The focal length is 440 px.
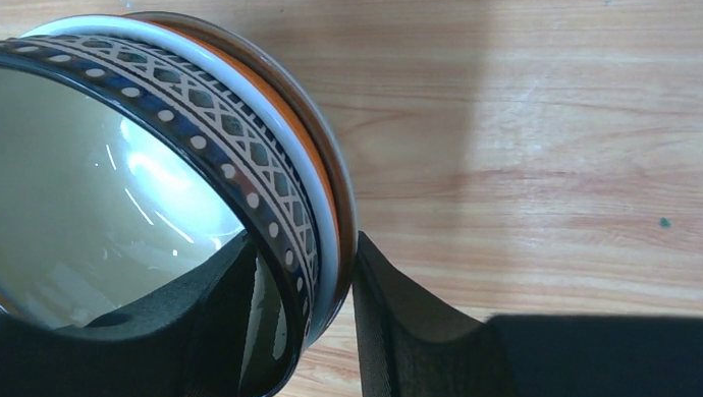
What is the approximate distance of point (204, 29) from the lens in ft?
0.386

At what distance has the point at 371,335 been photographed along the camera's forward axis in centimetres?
8.4

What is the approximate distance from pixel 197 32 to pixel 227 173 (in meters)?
0.047

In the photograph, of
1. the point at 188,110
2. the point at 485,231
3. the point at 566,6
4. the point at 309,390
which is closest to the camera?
the point at 188,110

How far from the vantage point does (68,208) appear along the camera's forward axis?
15.2 cm

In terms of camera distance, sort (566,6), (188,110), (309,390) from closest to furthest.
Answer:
(188,110), (566,6), (309,390)

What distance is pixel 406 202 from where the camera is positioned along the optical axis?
0.604ft

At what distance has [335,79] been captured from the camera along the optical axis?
17.4cm

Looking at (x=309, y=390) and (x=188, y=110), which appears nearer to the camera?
(x=188, y=110)

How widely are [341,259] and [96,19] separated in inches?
3.67

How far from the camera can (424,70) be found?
0.166m

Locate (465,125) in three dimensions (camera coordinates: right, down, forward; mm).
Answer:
(43, -28, 169)

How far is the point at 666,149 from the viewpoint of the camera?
0.157 meters

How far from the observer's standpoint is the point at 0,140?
0.426ft

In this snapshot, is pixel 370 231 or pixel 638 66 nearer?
pixel 638 66

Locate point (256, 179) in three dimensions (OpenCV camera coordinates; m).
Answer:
(-0.022, -0.004, 0.098)

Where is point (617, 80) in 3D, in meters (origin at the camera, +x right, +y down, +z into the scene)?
(0.090, -0.040, 0.153)

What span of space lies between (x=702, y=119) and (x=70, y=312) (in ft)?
0.748

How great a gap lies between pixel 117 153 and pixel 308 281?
0.093 meters

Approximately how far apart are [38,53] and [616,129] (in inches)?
6.89

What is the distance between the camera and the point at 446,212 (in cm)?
18.2

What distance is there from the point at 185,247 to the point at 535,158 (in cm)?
13.5

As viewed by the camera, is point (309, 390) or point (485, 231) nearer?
point (485, 231)
